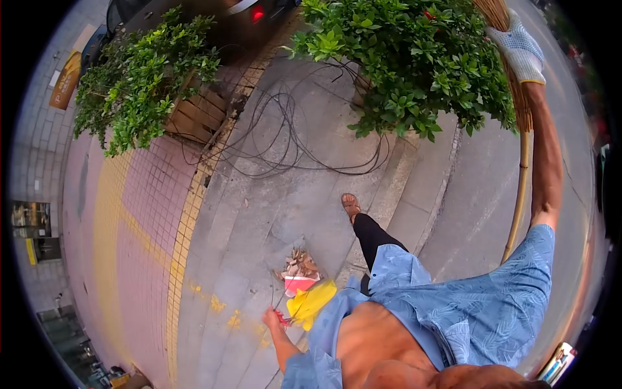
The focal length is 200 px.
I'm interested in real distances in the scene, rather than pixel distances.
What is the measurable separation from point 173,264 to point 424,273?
2.212 meters

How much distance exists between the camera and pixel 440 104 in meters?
0.591

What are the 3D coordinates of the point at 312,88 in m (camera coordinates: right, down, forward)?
(-0.027, -0.867, 1.481)

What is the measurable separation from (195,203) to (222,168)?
0.431 meters

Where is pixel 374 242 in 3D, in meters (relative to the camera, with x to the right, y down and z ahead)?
(0.239, 0.196, 0.771)

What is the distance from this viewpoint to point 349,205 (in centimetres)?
138.2

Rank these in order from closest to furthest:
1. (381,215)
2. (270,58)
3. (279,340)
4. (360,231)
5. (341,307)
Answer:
1. (341,307)
2. (279,340)
3. (360,231)
4. (381,215)
5. (270,58)

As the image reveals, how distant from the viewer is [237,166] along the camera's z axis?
5.052ft

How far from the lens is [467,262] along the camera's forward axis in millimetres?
1338

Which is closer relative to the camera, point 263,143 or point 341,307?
point 341,307

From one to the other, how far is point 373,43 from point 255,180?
1.273 m

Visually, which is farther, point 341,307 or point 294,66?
point 294,66

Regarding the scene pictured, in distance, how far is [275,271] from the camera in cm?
126.1

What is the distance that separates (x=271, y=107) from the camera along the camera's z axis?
154.3 cm

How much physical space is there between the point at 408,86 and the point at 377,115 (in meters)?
0.270

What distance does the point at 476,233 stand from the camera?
1.345 metres

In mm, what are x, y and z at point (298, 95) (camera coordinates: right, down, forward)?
(-144, -813, 1496)

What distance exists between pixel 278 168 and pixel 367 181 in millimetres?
676

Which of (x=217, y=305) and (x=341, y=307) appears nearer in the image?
(x=341, y=307)

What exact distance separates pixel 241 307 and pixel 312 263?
95.4cm

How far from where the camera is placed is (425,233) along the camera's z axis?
1431mm

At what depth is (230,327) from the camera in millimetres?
1513

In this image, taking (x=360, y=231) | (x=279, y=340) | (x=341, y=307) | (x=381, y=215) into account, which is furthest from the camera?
(x=381, y=215)
